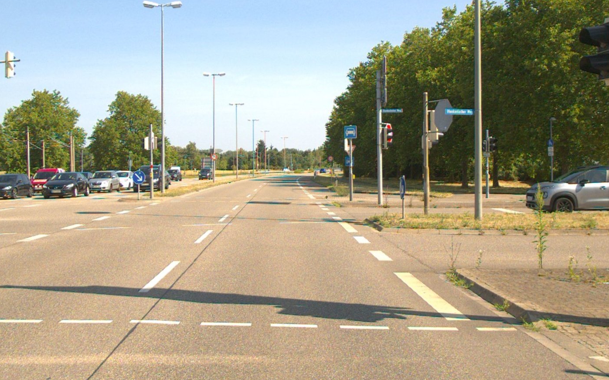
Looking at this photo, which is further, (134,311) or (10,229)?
(10,229)

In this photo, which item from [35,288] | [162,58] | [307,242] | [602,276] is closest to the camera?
[35,288]

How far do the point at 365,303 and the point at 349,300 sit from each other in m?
0.25

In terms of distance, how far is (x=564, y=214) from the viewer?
2118cm

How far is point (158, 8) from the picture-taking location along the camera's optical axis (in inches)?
1533

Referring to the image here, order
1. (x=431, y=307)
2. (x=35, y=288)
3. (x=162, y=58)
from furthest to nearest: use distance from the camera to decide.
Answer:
1. (x=162, y=58)
2. (x=35, y=288)
3. (x=431, y=307)

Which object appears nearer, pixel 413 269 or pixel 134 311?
pixel 134 311

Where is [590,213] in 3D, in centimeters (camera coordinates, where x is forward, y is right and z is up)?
(2168, 866, -66)

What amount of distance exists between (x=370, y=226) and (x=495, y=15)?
35.3 m

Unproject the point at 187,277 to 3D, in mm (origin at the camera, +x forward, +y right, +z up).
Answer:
(10147, -1689, -1200)

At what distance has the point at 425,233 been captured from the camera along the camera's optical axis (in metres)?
17.5

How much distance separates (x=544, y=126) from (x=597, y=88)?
379 centimetres

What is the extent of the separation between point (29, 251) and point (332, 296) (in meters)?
7.03

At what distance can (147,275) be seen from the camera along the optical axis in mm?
10214

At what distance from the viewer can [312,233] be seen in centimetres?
1721

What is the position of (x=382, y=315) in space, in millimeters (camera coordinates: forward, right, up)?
(7687, 836, -1292)

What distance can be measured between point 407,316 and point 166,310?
262 cm

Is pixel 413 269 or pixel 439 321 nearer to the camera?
pixel 439 321

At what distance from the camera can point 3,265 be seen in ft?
36.8

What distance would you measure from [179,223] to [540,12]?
116 feet

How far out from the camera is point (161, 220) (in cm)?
2085

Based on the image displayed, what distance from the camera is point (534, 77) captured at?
4430 centimetres

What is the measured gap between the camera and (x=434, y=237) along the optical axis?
16.5 meters
